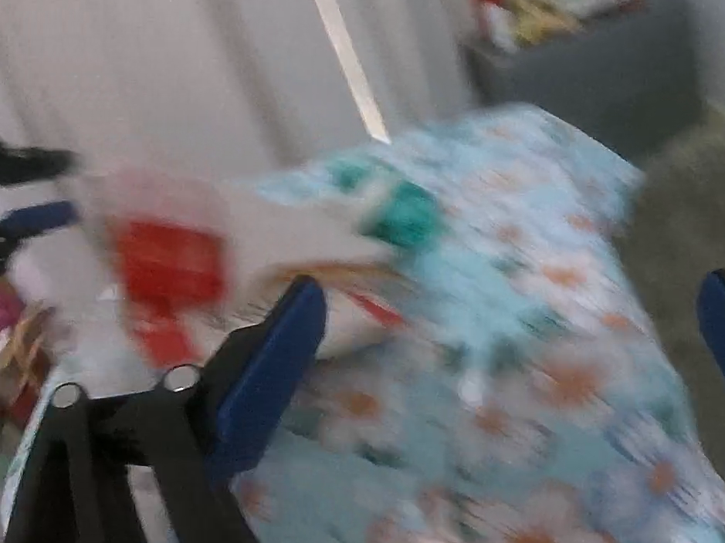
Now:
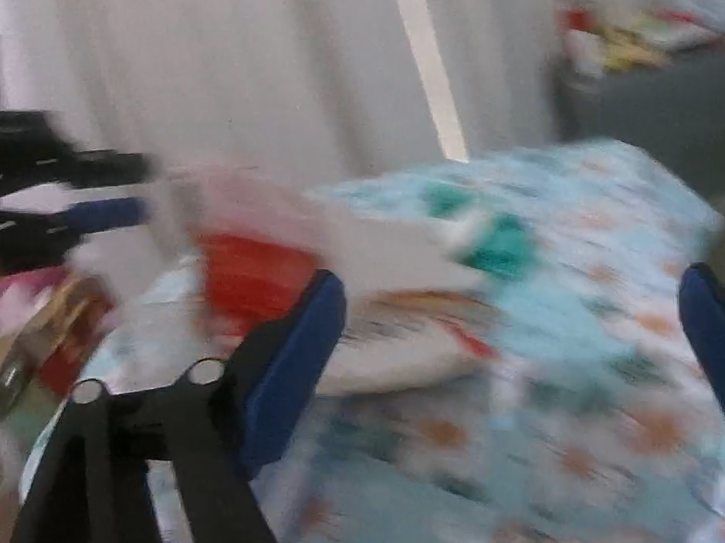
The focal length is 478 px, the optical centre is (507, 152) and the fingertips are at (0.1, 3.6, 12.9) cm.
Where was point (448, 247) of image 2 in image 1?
[353, 221]
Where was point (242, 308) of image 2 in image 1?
[155, 295]
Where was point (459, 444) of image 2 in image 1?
[375, 413]
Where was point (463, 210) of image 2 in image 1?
[365, 184]
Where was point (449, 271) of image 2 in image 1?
[355, 244]
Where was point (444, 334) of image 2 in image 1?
[352, 306]
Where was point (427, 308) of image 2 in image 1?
[333, 282]
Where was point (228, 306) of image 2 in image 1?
[141, 293]
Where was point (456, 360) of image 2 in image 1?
[366, 331]
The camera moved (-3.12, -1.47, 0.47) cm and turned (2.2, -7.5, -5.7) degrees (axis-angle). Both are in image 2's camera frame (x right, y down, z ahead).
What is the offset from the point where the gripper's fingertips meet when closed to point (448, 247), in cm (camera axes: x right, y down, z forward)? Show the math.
In image 1: (353, 221)
Lens distortion: too large to triangulate
Depth ≈ 33.3 cm
Right of the camera ≈ -4.2 cm
Down from the camera ≈ 6.8 cm
From the fingertips = (right, down, depth) - fingertips = (-4.2, 6.8, 33.3) - (0.1, 3.6, 12.9) = (-4.3, 3.2, 20.4) cm
Between the fingers? no
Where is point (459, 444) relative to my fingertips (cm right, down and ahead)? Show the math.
In image 1: (375, 413)
Lens distortion: too large to triangulate
Depth ≈ 23.5 cm
Right of the camera ≈ -2.7 cm
Down from the camera ≈ 16.7 cm
From the fingertips = (right, down, depth) - fingertips = (-2.7, 16.7, 23.5) - (0.1, 3.6, 12.9) = (-2.8, 13.1, 10.6) cm
Between the fingers? no
